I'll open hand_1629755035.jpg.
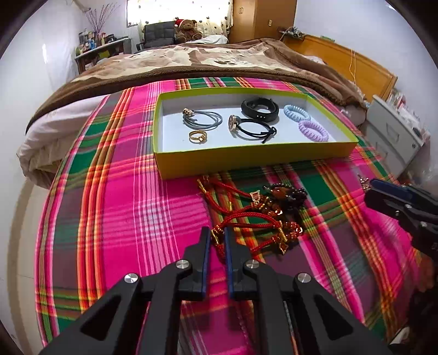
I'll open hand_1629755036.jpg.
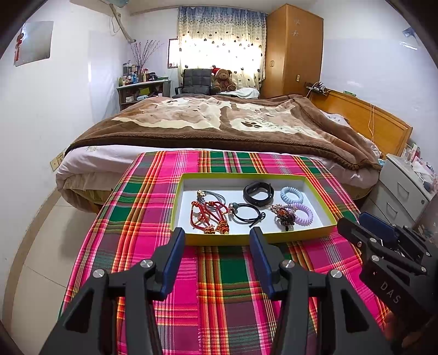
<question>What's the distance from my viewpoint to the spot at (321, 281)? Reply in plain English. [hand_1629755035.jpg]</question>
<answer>0.105 meters or so.</answer>
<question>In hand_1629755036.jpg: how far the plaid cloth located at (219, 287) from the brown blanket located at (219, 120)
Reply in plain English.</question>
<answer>Straight line: 0.915 meters.</answer>
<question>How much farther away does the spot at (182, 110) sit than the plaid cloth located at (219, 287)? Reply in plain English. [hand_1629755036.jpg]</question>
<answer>Approximately 0.869 meters.</answer>
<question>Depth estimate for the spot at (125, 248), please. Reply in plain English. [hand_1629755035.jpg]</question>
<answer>I'd estimate 0.115 meters.</answer>
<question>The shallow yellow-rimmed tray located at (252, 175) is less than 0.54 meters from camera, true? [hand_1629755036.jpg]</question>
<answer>yes</answer>
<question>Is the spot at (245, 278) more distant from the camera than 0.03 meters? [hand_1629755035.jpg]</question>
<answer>yes</answer>
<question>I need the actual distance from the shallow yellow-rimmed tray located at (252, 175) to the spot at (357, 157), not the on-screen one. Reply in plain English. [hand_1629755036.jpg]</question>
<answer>They're about 0.738 meters apart.</answer>
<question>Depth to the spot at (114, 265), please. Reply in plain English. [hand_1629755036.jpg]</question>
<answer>About 0.195 meters from the camera.</answer>
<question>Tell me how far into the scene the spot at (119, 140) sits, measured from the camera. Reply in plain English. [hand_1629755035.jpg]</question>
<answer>0.193 meters or so.</answer>
